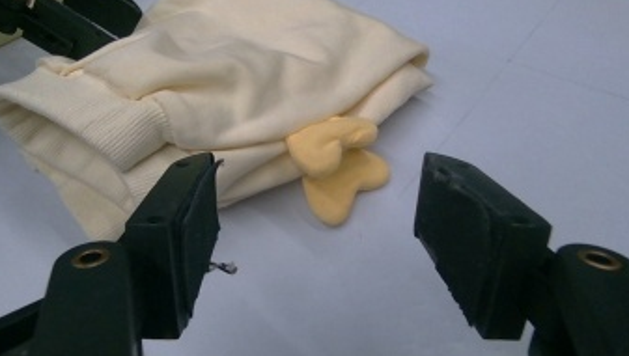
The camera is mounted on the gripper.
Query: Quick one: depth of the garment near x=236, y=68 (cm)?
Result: 17.7 centimetres.
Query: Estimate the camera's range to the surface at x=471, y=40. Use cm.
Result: Approximately 27.9 centimetres.
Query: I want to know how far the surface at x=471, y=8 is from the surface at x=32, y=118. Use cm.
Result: 29.3 centimetres or so.
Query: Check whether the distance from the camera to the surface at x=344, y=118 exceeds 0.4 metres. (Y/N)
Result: N.
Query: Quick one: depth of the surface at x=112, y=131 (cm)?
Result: I'd estimate 14.7 centimetres.
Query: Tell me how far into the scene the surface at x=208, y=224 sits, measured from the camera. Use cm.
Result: Roughly 9.4 centimetres from the viewpoint.
